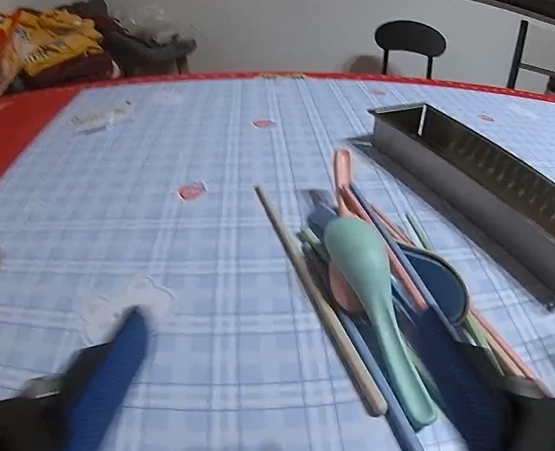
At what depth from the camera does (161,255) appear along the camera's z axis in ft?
0.906

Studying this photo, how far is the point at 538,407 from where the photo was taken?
2.31 inches

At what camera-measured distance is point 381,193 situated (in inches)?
13.68

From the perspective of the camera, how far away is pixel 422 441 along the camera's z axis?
0.168m

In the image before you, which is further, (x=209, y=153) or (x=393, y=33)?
(x=393, y=33)

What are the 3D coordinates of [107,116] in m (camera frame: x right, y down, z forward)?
(-0.238, -0.150, 0.475)

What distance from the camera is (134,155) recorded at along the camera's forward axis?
393mm

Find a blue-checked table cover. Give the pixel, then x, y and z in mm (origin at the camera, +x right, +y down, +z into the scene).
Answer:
(191,149), at (-95, -84, 405)

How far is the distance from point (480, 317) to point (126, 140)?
1.347ft

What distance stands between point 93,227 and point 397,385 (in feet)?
0.862

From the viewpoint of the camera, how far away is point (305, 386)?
0.199 metres

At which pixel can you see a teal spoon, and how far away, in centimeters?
[368,285], 22.2 centimeters

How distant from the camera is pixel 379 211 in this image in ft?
1.046

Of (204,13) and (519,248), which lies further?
(204,13)

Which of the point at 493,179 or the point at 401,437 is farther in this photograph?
the point at 493,179

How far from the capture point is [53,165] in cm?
37.8

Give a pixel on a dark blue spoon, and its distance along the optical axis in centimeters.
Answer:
(436, 285), 22.7 centimeters

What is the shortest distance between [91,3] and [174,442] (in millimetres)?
1237

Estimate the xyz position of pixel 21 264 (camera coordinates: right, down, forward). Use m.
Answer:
(-0.211, 0.034, 0.259)

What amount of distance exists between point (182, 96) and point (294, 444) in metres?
0.500
